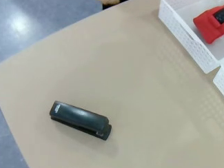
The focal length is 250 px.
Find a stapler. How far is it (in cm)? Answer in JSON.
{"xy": [80, 120], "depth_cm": 43.4}
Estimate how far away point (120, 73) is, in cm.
53.3
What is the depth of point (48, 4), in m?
1.644
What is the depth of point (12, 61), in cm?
50.3
